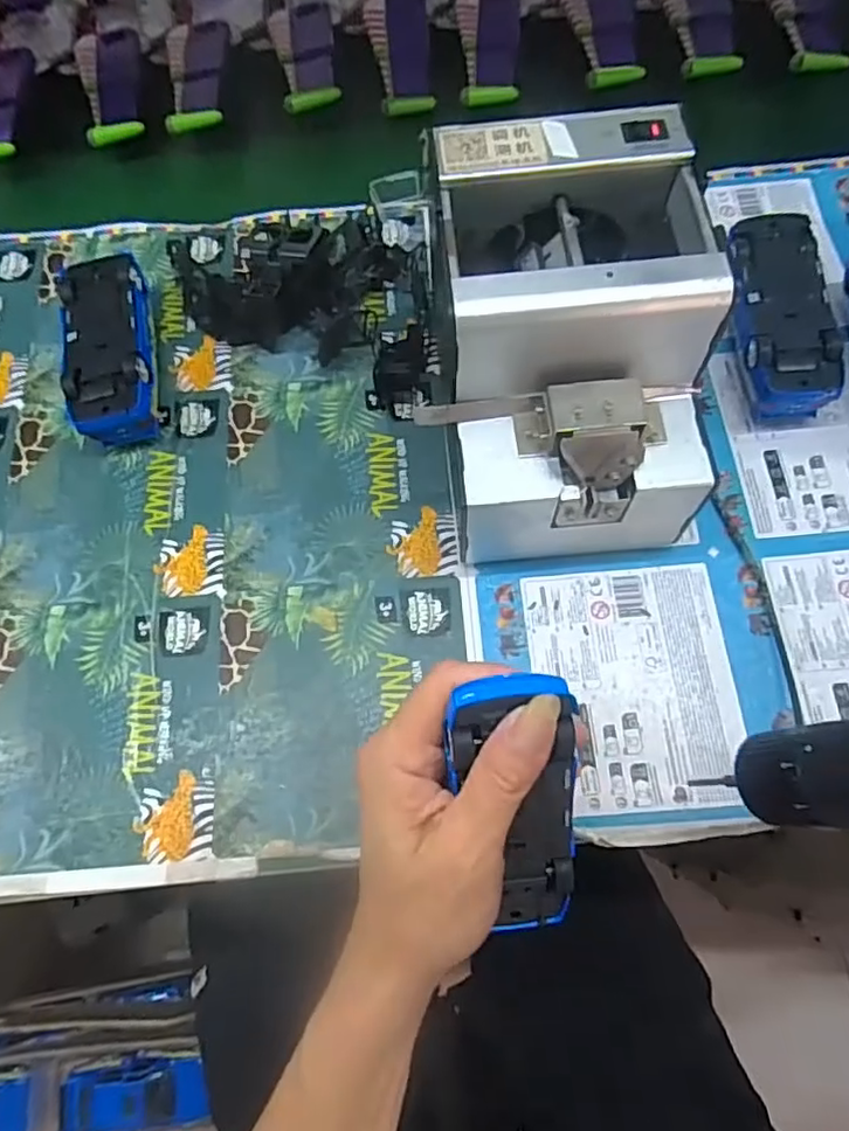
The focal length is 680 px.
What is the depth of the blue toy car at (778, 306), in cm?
43.0
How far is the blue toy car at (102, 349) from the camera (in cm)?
44.4
